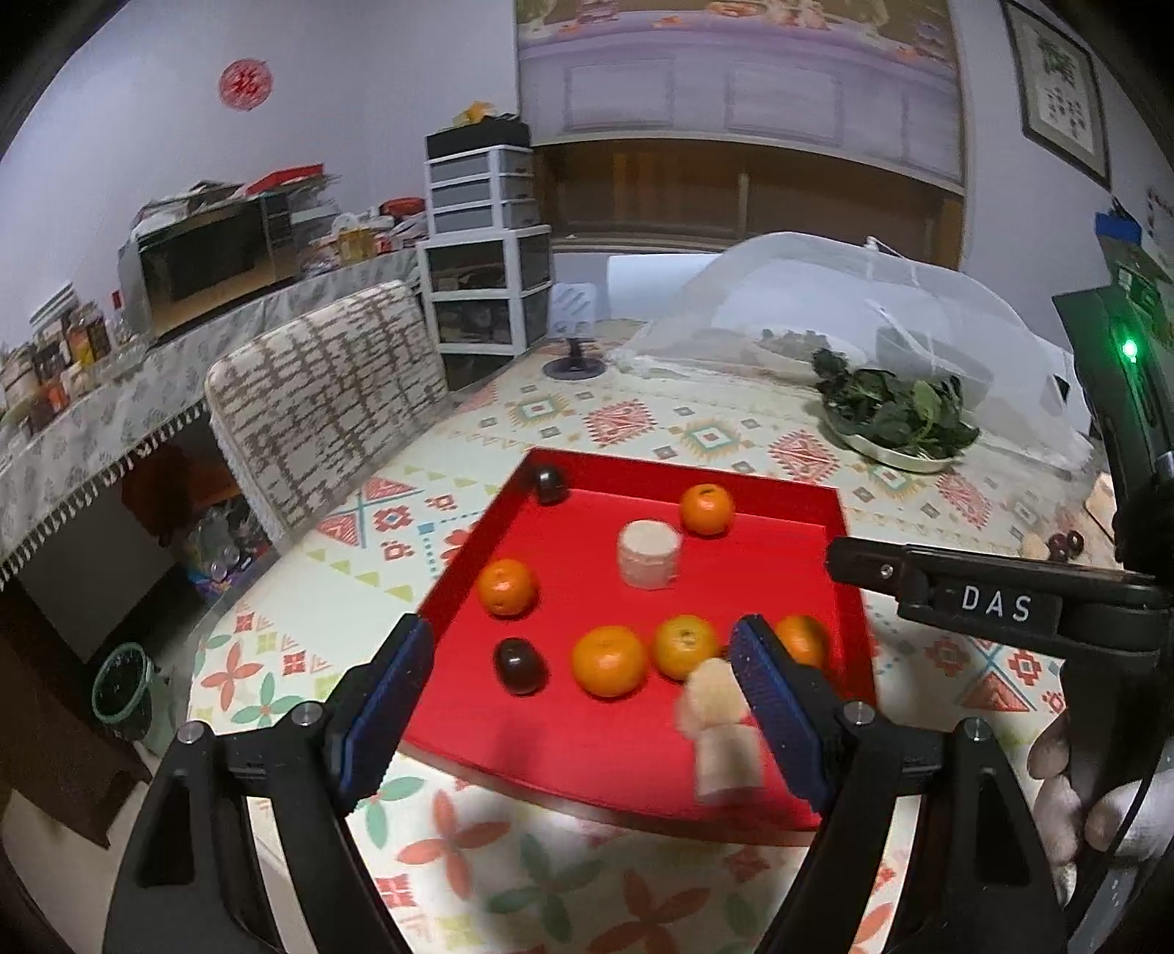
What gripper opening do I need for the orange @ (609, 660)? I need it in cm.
Probably around 3.5 cm.

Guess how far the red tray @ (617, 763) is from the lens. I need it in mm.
Estimated at 181 mm.

